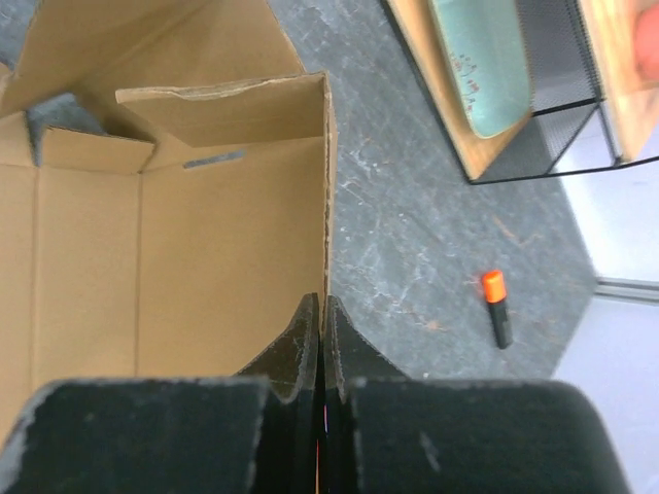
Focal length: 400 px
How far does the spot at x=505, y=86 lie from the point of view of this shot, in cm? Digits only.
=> 46.1
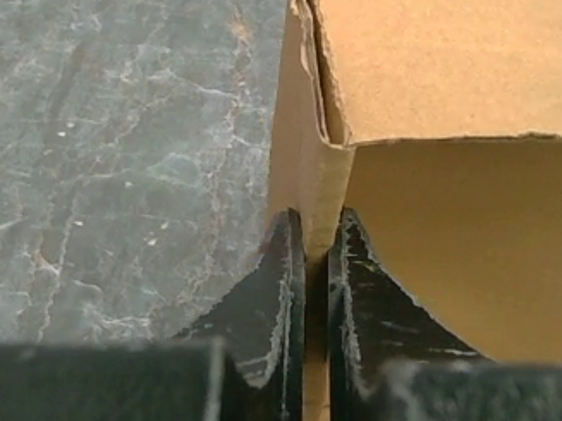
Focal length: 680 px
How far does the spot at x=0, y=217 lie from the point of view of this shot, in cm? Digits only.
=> 29.9
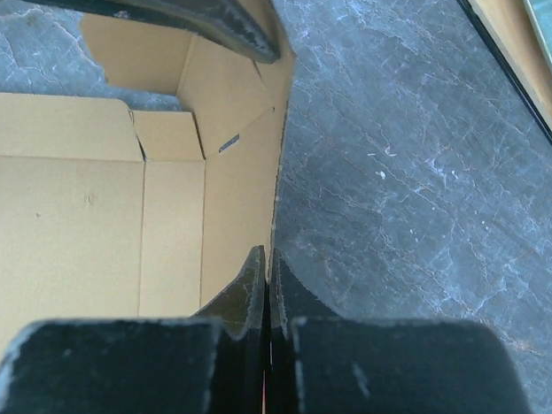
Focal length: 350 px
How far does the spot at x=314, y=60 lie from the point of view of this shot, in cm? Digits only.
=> 34.4
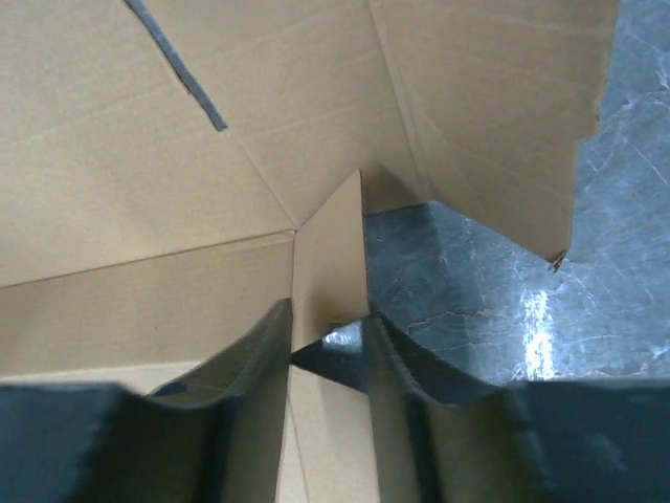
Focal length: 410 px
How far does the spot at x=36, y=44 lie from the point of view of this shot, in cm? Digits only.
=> 12.7
